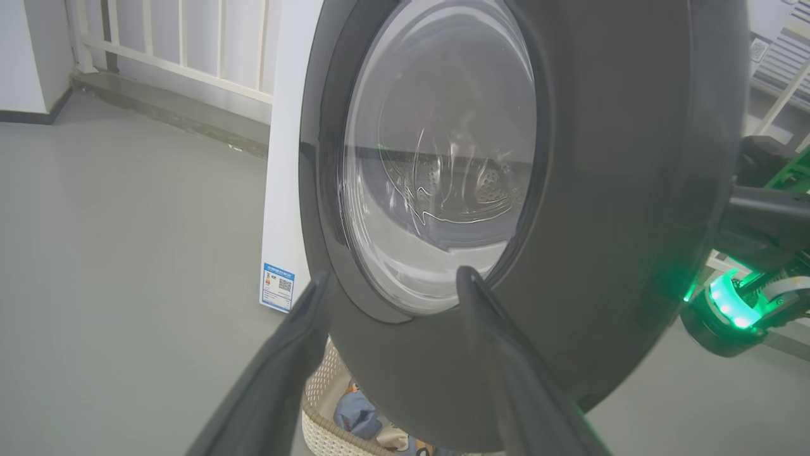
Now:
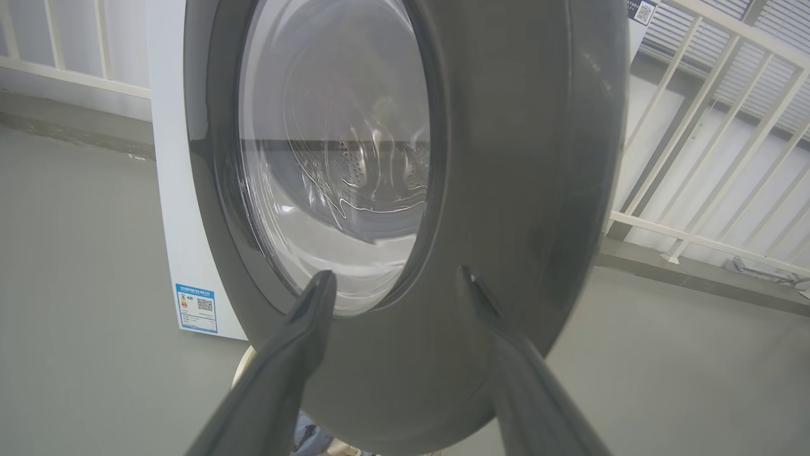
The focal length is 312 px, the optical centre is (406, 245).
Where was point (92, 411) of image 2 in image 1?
[183, 362]
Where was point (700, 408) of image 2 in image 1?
out of view
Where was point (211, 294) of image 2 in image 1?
[292, 276]
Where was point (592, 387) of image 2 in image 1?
[650, 435]
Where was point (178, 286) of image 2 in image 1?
[266, 265]
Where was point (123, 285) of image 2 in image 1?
[217, 258]
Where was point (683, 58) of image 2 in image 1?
[796, 92]
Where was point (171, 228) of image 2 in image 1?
[270, 215]
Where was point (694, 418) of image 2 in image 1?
out of view
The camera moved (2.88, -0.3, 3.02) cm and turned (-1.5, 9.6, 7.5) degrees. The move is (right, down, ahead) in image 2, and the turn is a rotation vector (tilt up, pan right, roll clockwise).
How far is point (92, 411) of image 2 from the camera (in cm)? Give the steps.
In image 1: (183, 362)
Lens distortion: too large to triangulate
Depth: about 45.3 cm
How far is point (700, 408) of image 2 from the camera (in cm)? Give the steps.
In image 1: out of view, so can't triangulate
Depth: about 81.4 cm
